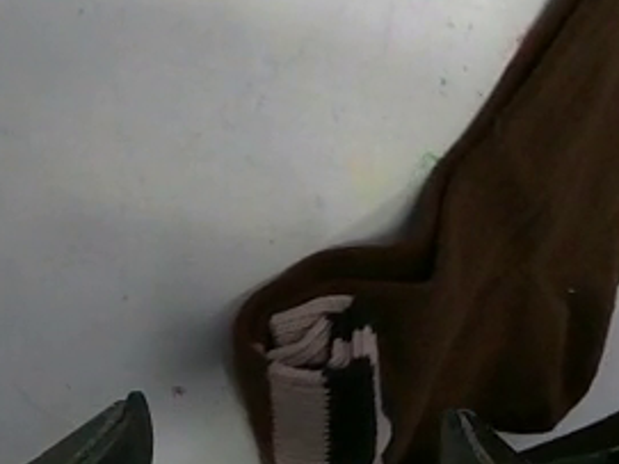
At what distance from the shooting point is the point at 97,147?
0.533 feet

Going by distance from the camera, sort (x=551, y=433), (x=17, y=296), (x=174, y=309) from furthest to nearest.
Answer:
1. (x=551, y=433)
2. (x=174, y=309)
3. (x=17, y=296)

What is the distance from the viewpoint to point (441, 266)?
0.22 meters

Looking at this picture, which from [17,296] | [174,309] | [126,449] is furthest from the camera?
[174,309]

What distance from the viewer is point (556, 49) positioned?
0.22 metres

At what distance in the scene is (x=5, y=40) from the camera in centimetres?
14.8

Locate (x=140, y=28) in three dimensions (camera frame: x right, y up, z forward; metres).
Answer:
(-0.030, 0.035, 0.161)

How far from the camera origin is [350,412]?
187 mm

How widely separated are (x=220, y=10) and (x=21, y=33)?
37 mm

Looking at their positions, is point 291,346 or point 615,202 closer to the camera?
point 291,346

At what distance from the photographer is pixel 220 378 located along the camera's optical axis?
19.5 cm

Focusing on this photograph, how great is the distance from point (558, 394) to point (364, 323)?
0.10 meters

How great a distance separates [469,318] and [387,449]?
4.3cm

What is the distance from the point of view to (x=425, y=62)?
20.4 centimetres

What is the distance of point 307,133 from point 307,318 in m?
0.04

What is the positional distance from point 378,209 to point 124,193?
2.53 inches

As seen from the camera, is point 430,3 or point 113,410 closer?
point 113,410

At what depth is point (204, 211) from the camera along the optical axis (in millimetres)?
180

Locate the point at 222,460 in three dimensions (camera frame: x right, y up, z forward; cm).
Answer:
(-2.0, -5.3, 20.2)

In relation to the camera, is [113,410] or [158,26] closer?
[113,410]

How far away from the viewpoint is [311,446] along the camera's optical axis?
188mm

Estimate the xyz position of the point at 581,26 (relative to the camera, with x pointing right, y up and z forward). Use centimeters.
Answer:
(6.6, 5.0, 22.2)

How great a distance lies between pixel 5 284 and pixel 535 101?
133 mm
